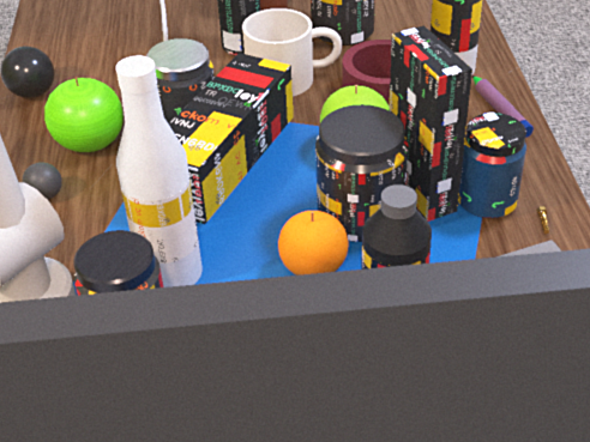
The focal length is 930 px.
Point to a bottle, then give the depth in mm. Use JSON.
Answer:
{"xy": [156, 176], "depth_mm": 796}

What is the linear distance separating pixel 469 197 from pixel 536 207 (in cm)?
8.0

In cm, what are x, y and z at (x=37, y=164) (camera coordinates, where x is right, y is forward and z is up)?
(-26.5, 98.1, 5.8)

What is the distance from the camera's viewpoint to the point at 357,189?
880 mm

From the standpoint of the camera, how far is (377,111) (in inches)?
35.66

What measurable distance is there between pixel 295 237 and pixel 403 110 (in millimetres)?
177

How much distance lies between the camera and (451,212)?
3.140 feet

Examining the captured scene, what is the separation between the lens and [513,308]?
33.6cm

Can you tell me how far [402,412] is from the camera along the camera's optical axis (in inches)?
14.61

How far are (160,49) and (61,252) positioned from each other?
252 mm

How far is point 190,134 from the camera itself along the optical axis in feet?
3.131

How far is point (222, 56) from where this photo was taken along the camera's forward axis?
47.44 inches

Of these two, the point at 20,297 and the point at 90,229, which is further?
the point at 90,229

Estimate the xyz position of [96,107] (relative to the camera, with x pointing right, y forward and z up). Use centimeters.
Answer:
(-21.2, 101.2, 12.2)

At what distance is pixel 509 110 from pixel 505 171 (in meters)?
0.186

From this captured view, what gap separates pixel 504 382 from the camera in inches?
14.36

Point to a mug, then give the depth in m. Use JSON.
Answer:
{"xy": [288, 50], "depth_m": 1.090}
